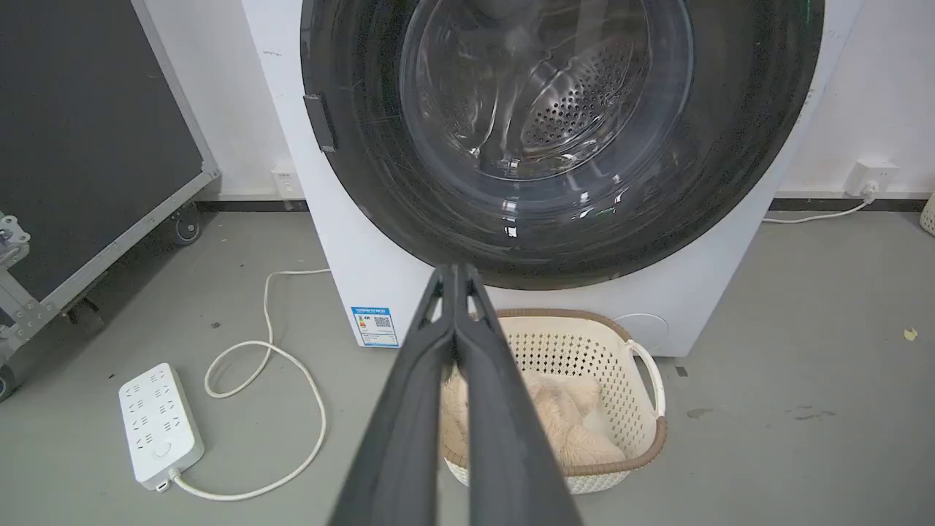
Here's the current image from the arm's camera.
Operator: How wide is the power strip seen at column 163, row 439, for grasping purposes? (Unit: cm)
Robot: 10.7 cm.
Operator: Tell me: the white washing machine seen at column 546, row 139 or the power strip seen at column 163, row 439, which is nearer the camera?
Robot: The white washing machine.
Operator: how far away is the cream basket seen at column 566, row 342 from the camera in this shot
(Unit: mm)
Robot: 592 mm.
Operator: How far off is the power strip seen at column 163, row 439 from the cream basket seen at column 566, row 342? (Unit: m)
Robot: 0.687 m.
